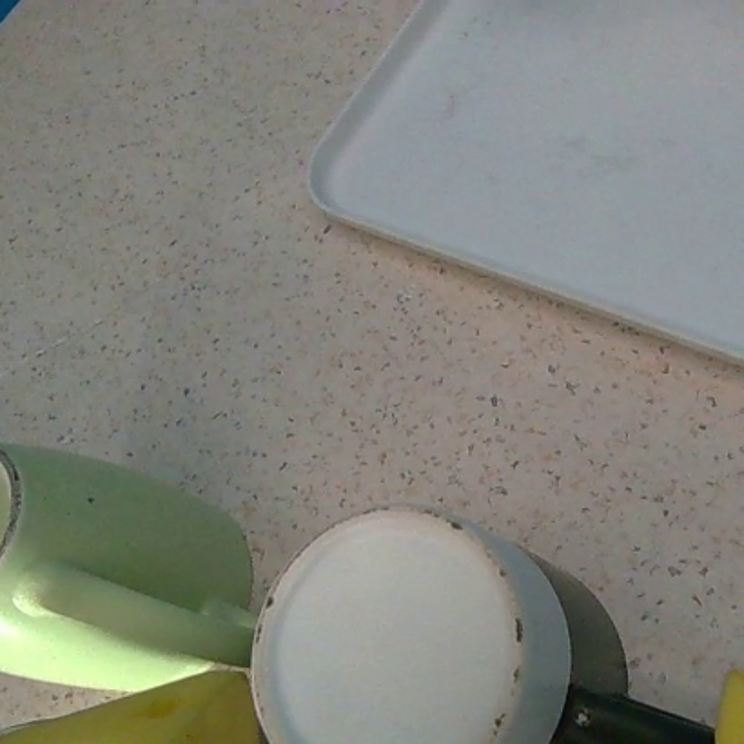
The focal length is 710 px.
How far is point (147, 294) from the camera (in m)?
0.374
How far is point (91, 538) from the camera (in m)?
0.215
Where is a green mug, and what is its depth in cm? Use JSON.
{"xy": [58, 567], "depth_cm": 20.4}
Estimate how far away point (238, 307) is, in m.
0.351
